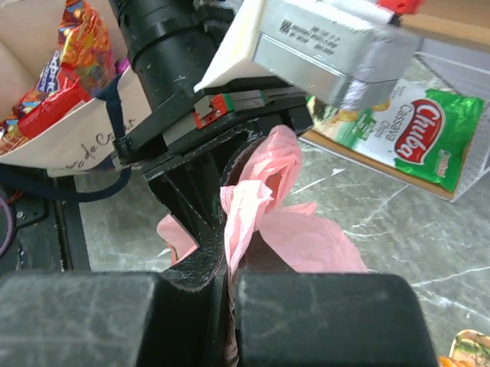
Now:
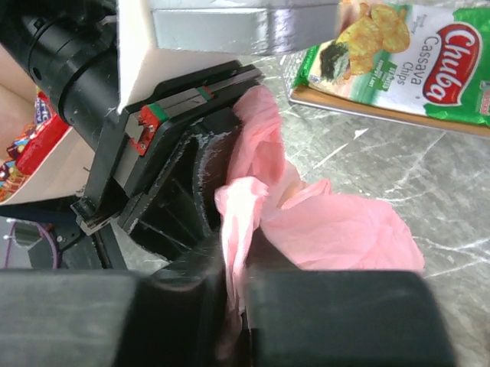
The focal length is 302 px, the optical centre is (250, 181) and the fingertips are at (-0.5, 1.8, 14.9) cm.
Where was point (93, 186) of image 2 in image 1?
[140, 133]
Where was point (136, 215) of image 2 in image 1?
[163, 168]
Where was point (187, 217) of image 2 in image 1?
[203, 184]
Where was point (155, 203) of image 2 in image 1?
[184, 165]
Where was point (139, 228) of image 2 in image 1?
[159, 179]
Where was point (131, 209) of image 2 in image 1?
[161, 162]
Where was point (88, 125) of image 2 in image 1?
[155, 81]
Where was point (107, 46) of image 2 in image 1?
[196, 23]
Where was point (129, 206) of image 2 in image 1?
[159, 159]
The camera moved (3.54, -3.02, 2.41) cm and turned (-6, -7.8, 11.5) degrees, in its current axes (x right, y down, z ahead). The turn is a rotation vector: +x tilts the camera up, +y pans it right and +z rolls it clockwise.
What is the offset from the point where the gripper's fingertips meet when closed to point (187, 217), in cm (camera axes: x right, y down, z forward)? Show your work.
In image 1: (203, 184)
Lens distortion: small
Corrected for the turn = (203, 184) rotated by (6, 7.8, -11.5) degrees = (243, 158)
Disparity in y = 158 − 217 = -59 px
Pixels from centre = 158 − 181 = -23 px
Depth = (focal length × move down − pixels from centre × move ahead) / disparity = (302 × (-3.02) − (-23) × 2.41) / (-59) = (-912.04 − (-55.43)) / (-59) = -856.61 / (-59) = 14.5 cm
Right of the camera = (x − centre x) × depth / focal length = (187 − 250) × 14.5 / 302 = -3.0 cm
Down from the camera = (y − centre y) × depth / focal length = (217 − 181) × 14.5 / 302 = 1.7 cm
From the fingertips = (right, down, depth) − fingertips = (-3.0, 1.7, 14.5) − (-0.5, 1.8, 14.9) = (-2.5, -0.1, -0.4) cm
Between the fingers? maybe
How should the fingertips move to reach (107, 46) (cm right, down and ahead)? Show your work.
In image 1: (196, 23)
Lens distortion: small
Corrected for the turn = (196, 23) rotated by (6, 7.8, -11.5) degrees = (201, -5)
Disparity in x = 201 − 107 = 94 px
Pixels from centre = 201 − 250 = -49 px
Depth = (focal length × move right − pixels from centre × move ahead) / disparity = (302 × 3.54 − (-49) × 2.41) / 94 = (1069.08 − (-118.09)) / 94 = 1187.17 / 94 = 12.6 cm
Right of the camera = (x − centre x) × depth / focal length = (107 − 250) × 12.6 / 302 = -6.0 cm
Down from the camera = (y − centre y) × depth / focal length = (46 − 181) × 12.6 / 302 = -5.6 cm
From the fingertips = (right, down, depth) − fingertips = (-6.0, -5.6, 12.6) − (-0.5, 1.8, 14.9) = (-5.5, -7.4, -2.3) cm
Between the fingers? no
